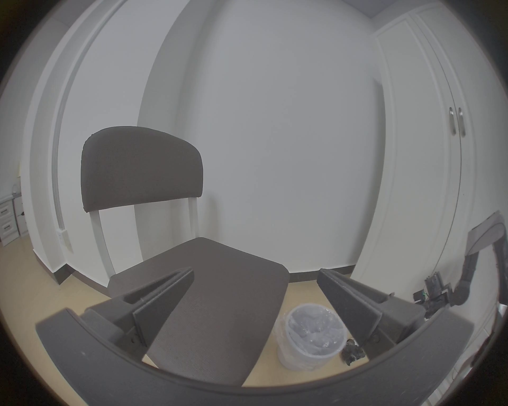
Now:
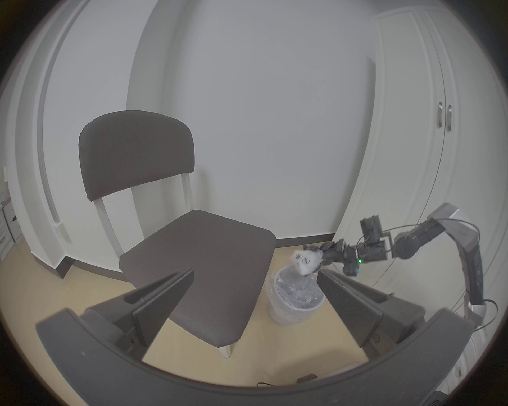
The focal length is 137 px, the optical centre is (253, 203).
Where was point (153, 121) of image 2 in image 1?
[161, 139]
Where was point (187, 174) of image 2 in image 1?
[195, 198]
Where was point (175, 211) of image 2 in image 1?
[180, 237]
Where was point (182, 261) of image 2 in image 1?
hidden
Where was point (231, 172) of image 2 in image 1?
[242, 200]
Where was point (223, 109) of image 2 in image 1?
[234, 135]
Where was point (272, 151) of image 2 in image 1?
[284, 178]
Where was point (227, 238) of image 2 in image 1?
[231, 271]
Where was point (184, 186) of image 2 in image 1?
[191, 211]
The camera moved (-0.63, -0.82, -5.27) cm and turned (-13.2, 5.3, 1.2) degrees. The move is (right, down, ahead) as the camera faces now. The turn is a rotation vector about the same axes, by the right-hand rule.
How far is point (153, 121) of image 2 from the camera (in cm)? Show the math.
Same point in image 1: (161, 139)
Lens distortion: too large to triangulate
Depth ≈ 30.1 cm
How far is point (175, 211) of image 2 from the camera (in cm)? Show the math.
Same point in image 1: (180, 237)
Lens distortion: too large to triangulate
Depth ≈ 72.7 cm
